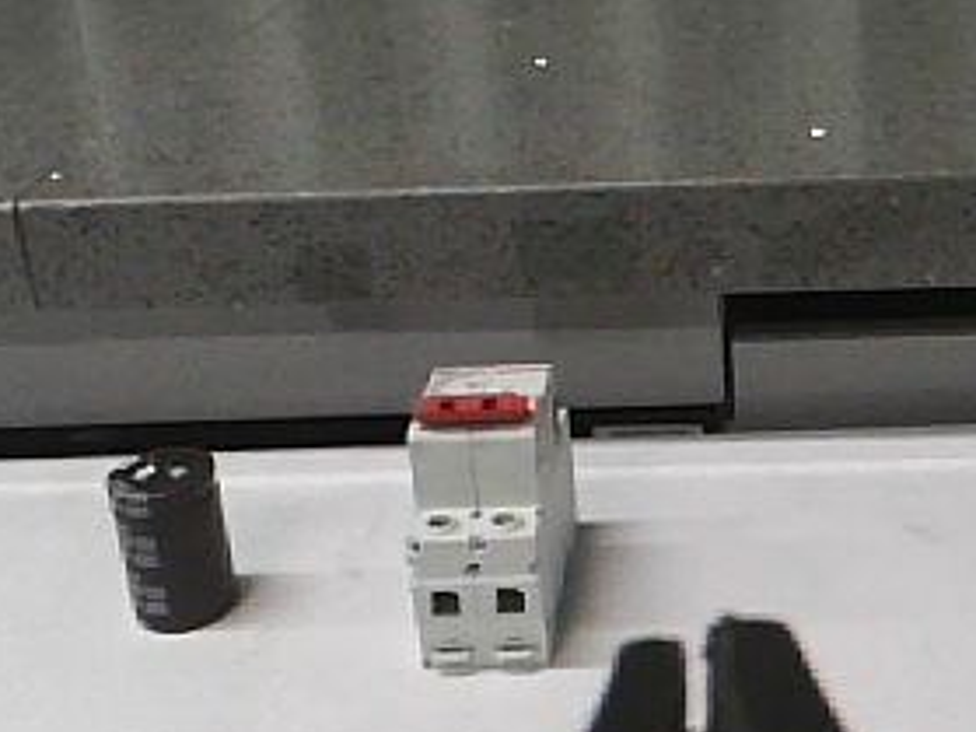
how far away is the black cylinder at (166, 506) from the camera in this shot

0.483 meters

